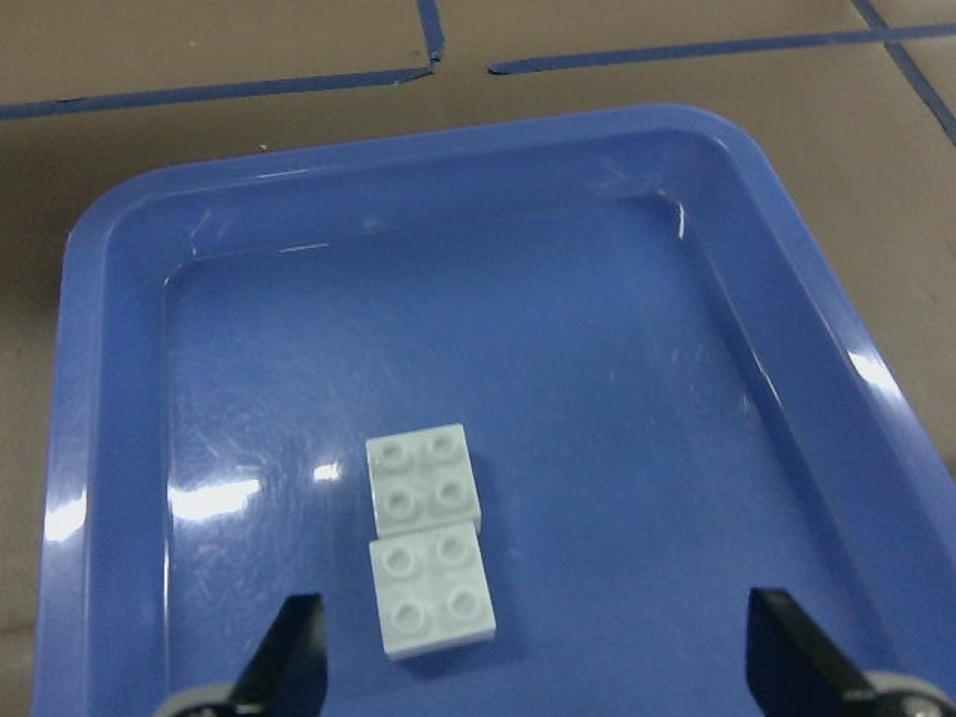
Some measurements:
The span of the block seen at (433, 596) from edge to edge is 3.2 centimeters.
